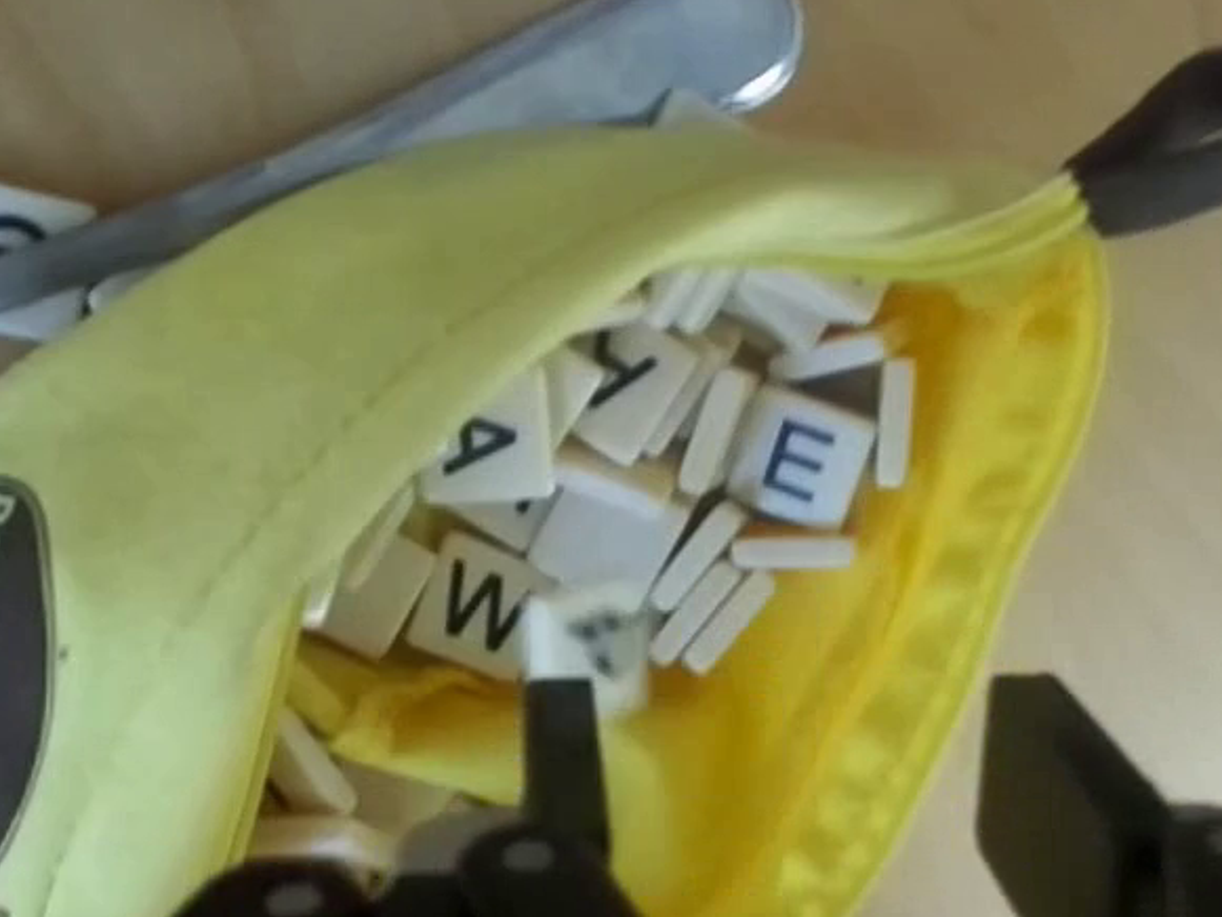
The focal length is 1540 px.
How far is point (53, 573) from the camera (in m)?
0.181
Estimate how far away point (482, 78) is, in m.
0.219
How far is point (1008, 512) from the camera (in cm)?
21.7
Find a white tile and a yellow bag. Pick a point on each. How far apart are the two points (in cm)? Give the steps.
White tile: at (798, 457), depth: about 22.7 cm
Yellow bag: at (171, 463), depth: about 18.2 cm
Offset across the image: about 8.2 cm
Depth offset = 22.7 - 18.2 = 4.5 cm
Total distance = sqrt(offset across the image^2 + depth offset^2) = sqrt(8.2^2 + 4.5^2) = 9.4 cm
